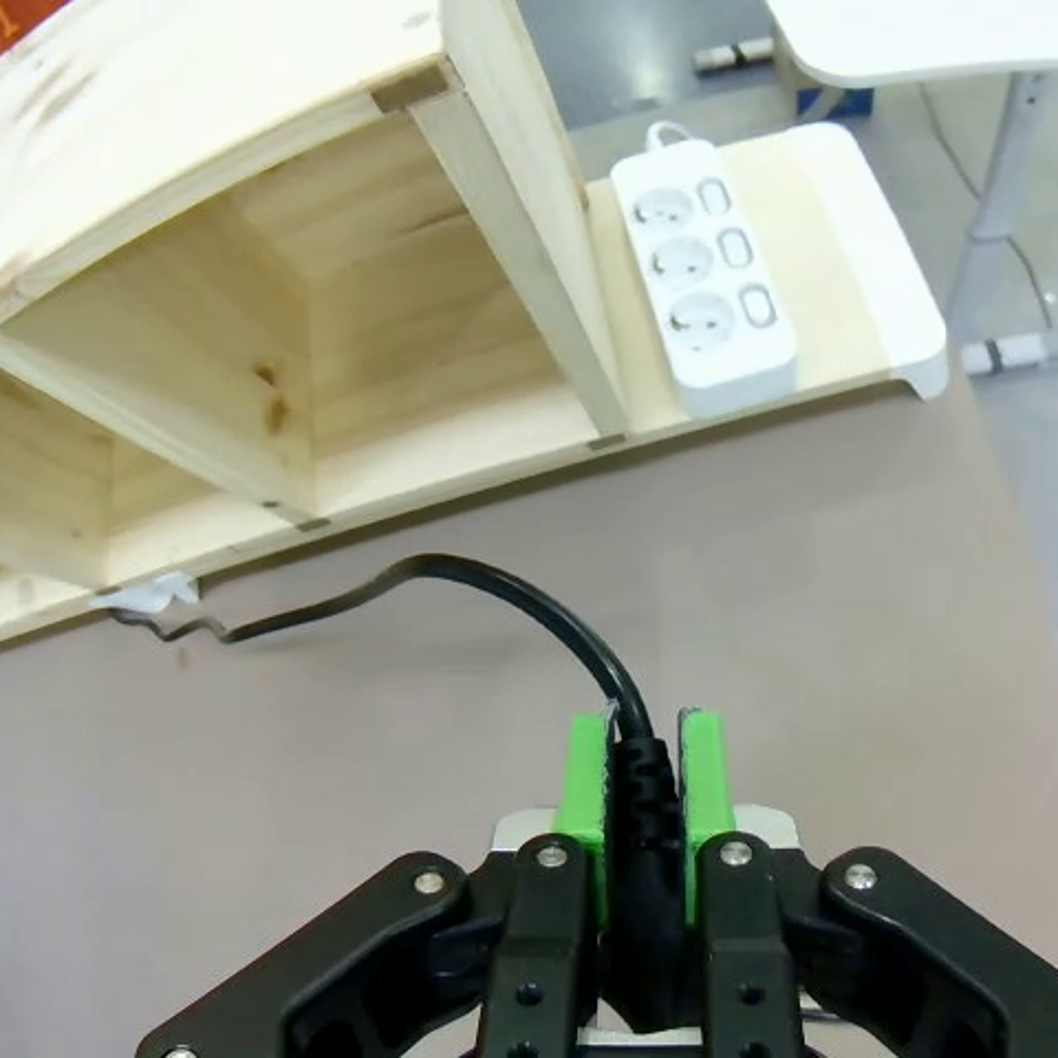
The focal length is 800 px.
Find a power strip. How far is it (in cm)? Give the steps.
Location: (717, 263)
Edges: (645, 284), (754, 249)
Size in the image = √((754 − 645)² + (284 − 249)²) = 114 px
True size ≈ 6.7 cm
Distance = focal length × true size ÷ size in the image = 800 × 6.7 ÷ 114 = 47.0 cm
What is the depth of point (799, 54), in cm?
59.6
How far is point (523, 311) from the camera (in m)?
0.472
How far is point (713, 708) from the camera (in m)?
0.462
